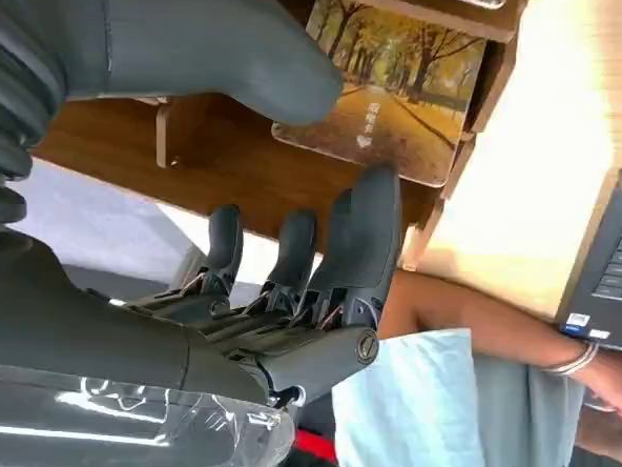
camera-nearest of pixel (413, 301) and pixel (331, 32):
pixel (331, 32)
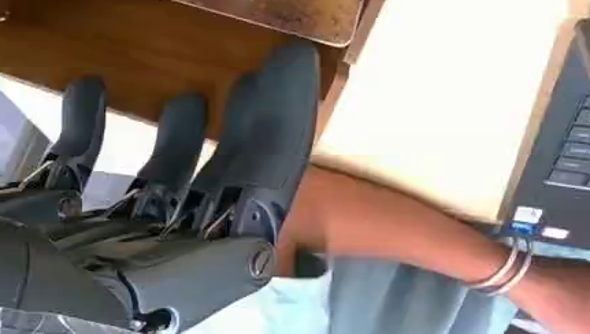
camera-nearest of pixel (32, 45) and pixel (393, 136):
pixel (32, 45)
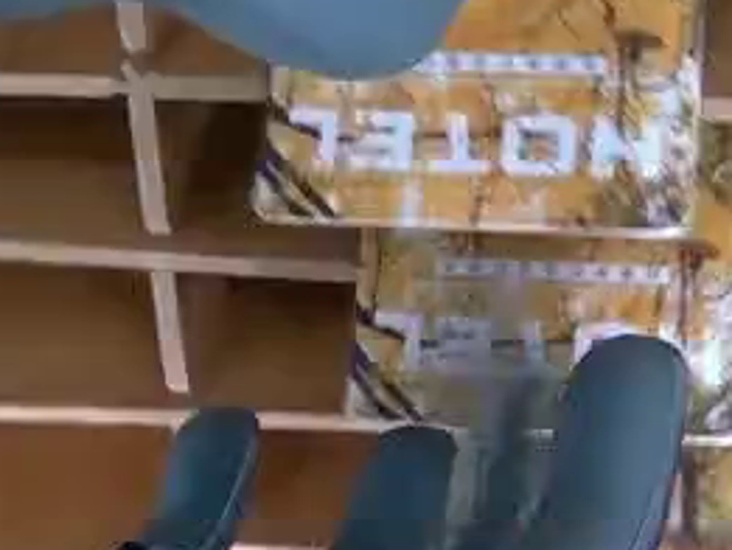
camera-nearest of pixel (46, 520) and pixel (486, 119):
pixel (486, 119)
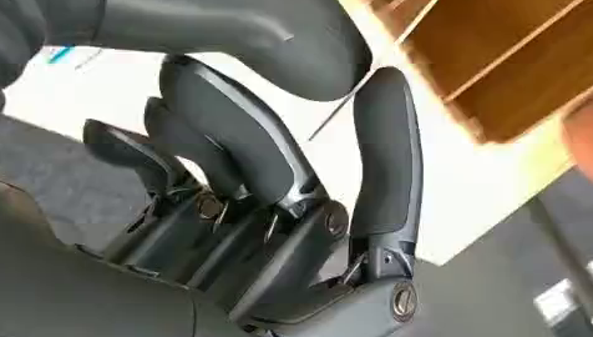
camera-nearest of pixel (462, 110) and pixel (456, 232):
pixel (462, 110)
